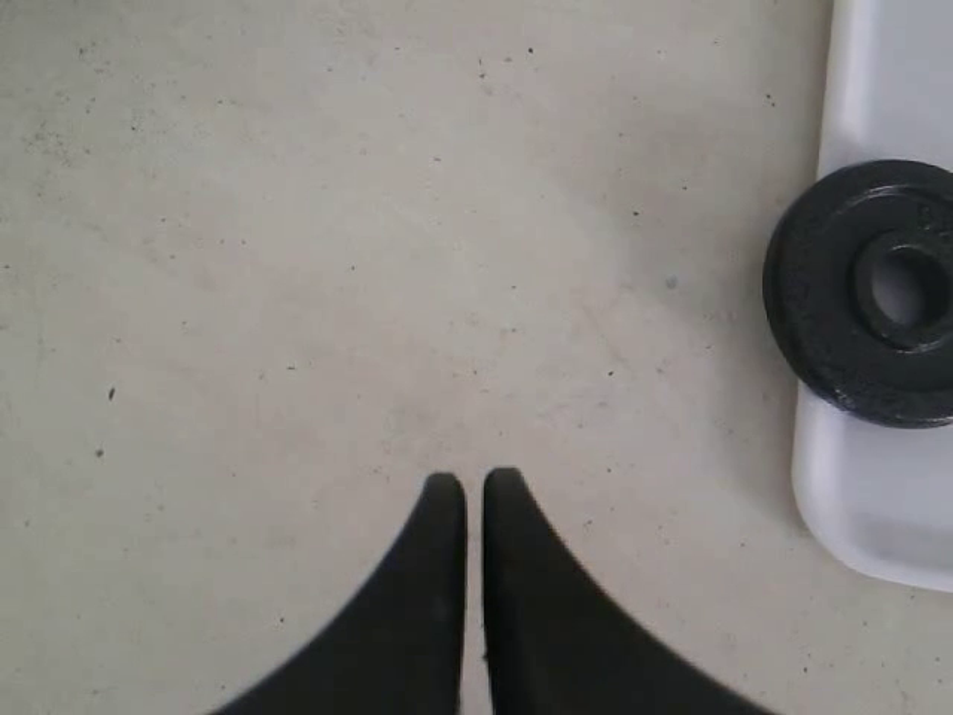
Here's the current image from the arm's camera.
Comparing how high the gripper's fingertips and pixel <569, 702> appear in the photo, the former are higher.
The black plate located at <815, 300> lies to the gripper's right.
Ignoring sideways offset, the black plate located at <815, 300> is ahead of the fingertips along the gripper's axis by 0.13m.
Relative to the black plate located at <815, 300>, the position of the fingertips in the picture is lower.
